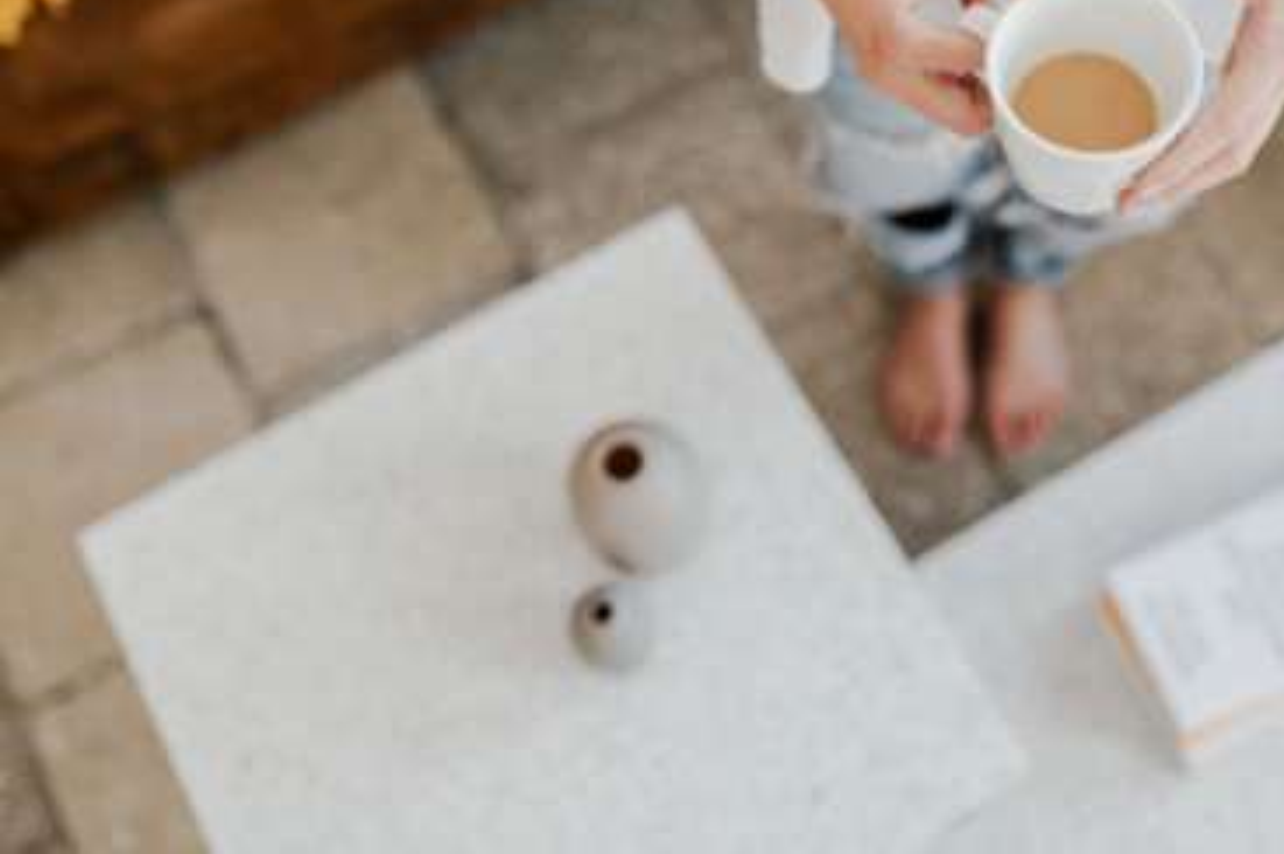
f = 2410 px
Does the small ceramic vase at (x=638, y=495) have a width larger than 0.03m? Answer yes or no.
yes
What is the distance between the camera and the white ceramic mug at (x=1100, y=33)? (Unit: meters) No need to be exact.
1.1m
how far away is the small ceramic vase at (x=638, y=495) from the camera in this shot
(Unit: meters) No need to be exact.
1.3m
